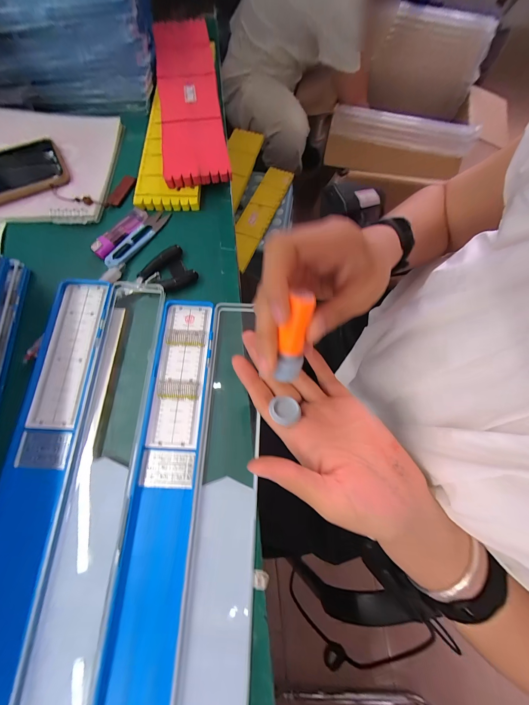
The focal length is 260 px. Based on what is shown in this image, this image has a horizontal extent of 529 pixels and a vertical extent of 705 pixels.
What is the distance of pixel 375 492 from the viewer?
0.169 metres

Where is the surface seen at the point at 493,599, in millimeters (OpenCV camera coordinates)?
(176, 189, 200)

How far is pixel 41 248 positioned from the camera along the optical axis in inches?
12.14

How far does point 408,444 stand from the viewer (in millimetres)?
236

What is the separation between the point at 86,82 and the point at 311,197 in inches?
22.83

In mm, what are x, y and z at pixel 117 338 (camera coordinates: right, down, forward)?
(-151, -14, 268)

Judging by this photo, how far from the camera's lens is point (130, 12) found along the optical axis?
32.0 centimetres

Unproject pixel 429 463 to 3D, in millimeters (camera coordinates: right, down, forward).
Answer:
(133, 89, 210)

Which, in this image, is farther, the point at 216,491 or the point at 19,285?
the point at 19,285

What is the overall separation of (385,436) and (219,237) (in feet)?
0.925

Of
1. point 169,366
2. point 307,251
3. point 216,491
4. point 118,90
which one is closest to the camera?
point 307,251

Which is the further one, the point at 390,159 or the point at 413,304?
the point at 390,159

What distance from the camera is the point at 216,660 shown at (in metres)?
0.194

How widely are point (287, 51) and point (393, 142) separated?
14.14 inches

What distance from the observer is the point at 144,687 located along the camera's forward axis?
0.736 feet

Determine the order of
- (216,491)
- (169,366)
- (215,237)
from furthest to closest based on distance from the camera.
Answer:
(215,237), (169,366), (216,491)

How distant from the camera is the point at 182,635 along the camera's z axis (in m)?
0.198

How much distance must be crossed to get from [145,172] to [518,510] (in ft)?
1.578

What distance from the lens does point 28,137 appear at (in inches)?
13.83

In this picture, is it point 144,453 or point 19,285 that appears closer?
point 144,453

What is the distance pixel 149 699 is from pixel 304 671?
2.682 feet

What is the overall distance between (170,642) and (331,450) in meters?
0.258

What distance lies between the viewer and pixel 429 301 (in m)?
0.224
